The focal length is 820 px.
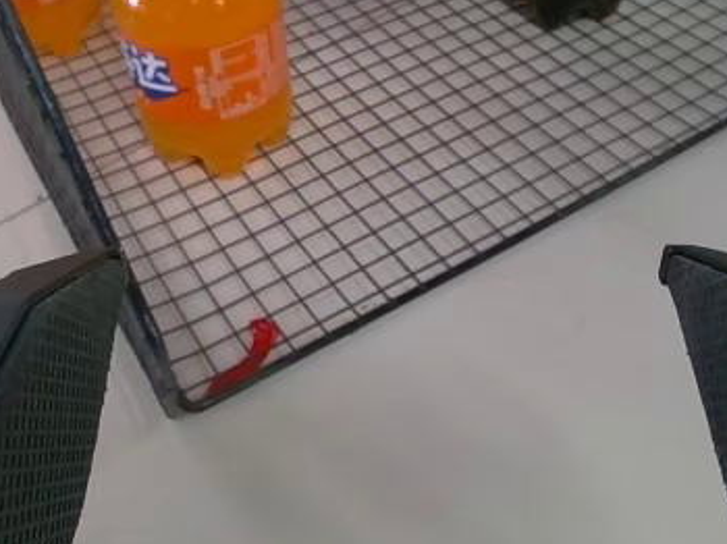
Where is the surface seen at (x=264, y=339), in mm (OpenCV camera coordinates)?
(-34, 23, 279)

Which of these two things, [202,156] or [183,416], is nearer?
[183,416]

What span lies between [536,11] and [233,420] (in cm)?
23.8

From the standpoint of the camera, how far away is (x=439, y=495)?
0.242m

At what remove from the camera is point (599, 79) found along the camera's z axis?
0.360 m

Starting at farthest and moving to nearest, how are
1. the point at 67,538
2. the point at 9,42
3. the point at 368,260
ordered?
the point at 368,260, the point at 9,42, the point at 67,538

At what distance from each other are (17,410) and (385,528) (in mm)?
179

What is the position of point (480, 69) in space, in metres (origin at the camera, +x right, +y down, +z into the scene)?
(0.053, -0.093, 0.369)

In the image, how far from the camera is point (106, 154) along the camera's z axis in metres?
0.344

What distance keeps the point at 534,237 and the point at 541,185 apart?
0.028m

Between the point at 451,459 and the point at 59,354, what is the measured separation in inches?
7.17

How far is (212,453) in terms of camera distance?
0.252 meters

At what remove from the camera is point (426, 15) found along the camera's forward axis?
397 millimetres

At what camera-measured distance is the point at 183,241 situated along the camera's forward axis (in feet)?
1.016

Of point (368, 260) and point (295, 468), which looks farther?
point (368, 260)

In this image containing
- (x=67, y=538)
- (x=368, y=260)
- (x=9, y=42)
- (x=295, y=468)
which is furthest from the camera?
(x=368, y=260)

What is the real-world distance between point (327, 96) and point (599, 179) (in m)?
0.123

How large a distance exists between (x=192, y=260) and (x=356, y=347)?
7.4 centimetres

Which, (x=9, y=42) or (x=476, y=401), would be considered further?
(x=476, y=401)

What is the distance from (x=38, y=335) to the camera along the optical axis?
77mm

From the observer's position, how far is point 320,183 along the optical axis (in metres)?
0.327

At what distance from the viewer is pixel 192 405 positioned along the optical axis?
0.861 feet

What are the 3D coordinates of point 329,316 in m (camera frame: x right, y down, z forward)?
(-0.012, 0.015, 0.283)
